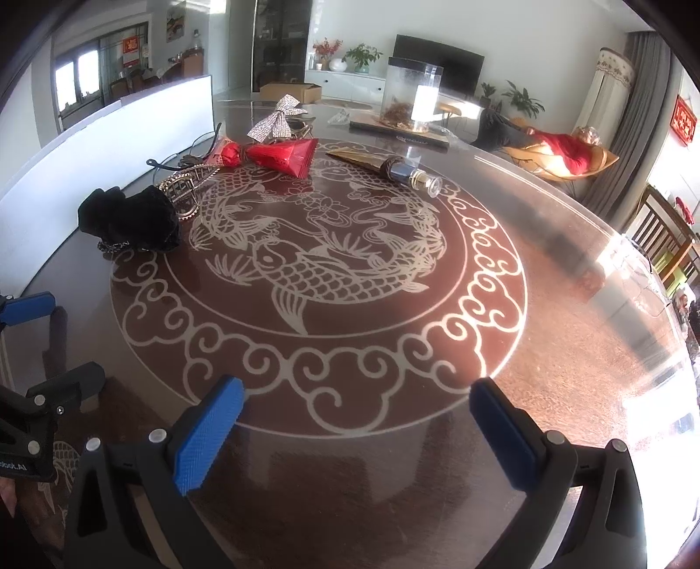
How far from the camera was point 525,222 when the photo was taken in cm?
25.0

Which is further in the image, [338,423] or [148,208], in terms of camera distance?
[148,208]

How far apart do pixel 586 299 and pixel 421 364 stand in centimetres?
20.1

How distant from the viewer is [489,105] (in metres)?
1.837

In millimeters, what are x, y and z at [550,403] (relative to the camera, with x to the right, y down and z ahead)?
(120, 63, 124)

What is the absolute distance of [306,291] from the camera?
153 mm

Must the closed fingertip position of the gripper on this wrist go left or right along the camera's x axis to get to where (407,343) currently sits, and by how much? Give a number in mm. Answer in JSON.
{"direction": "right", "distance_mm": 27}

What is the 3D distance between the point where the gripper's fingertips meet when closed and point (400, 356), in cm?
2.5

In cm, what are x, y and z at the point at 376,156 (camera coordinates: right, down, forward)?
(2.3, -15.2, 25.4)

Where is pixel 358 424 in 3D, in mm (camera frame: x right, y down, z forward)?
(2, 55, 112)

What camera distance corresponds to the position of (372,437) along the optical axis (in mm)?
109

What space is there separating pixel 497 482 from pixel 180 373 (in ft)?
0.551

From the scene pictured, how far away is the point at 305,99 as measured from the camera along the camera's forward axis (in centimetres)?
211.6

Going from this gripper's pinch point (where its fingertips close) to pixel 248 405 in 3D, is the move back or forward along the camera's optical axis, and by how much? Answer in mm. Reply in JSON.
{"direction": "back", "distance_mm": 19}

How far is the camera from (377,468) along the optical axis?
0.329 feet

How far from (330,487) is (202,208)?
0.222 metres

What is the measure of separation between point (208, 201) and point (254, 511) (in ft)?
0.749

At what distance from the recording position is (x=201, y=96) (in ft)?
0.791

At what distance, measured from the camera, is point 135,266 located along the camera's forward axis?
0.485 feet

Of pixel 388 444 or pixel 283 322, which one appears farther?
pixel 283 322

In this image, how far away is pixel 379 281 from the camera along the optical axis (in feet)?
0.542

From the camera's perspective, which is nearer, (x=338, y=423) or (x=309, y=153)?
(x=338, y=423)

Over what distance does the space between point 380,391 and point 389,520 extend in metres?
0.062

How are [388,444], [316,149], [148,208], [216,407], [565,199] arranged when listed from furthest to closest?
[565,199] > [316,149] > [148,208] > [388,444] > [216,407]

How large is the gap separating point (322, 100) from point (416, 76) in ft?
8.806

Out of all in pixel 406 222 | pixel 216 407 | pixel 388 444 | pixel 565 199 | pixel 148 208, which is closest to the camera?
pixel 216 407

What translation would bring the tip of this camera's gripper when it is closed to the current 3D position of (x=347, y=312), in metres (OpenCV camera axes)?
(-0.005, -0.030, 0.019)
